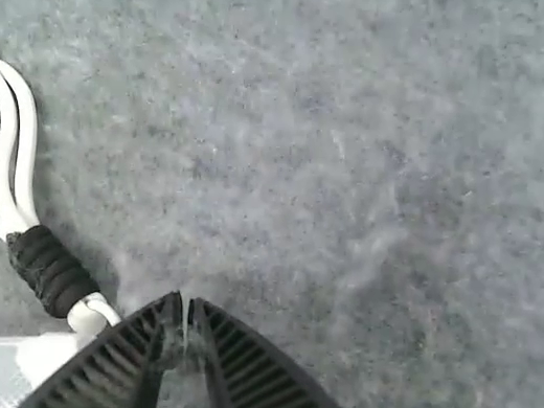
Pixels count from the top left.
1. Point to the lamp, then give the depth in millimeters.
No lamp in view
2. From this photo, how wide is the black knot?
16 mm
